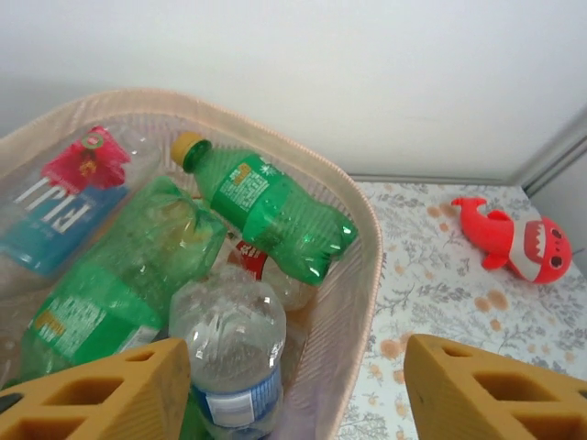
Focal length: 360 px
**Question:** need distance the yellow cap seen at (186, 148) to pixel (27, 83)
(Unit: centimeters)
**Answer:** 36.6cm

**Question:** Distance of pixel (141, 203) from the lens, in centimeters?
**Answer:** 20.3cm

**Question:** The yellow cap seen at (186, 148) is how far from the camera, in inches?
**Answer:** 11.4in

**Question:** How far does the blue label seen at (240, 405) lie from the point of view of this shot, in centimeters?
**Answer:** 19.7cm

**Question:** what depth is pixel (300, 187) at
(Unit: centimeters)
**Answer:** 27.9cm

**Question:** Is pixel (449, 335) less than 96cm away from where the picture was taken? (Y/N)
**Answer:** Y

